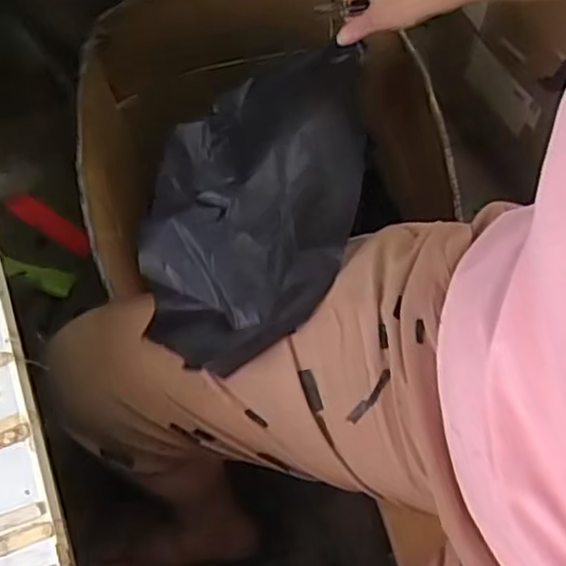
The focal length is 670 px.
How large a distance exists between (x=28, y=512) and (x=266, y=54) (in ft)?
2.621

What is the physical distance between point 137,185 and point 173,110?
149 millimetres

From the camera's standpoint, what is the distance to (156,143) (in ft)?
3.550

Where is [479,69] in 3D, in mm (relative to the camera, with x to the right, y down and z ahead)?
(321, -354, 1122)

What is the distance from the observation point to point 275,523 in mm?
1093

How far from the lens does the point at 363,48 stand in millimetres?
702

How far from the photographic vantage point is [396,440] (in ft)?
1.670

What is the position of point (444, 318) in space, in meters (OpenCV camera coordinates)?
(0.112, 0.024, 0.479)

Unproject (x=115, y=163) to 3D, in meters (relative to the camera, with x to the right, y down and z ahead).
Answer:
(-0.275, -0.195, 1.081)

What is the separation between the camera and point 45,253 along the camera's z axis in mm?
1075

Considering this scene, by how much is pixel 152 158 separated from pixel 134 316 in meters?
0.608

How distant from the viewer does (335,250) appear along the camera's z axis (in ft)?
1.785

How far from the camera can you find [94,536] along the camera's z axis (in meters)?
0.892

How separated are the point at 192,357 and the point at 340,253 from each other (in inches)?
5.76

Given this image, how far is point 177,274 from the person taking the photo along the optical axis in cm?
51.3

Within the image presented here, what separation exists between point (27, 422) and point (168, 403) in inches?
4.89

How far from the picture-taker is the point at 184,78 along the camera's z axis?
3.295 ft

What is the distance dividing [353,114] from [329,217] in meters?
0.132
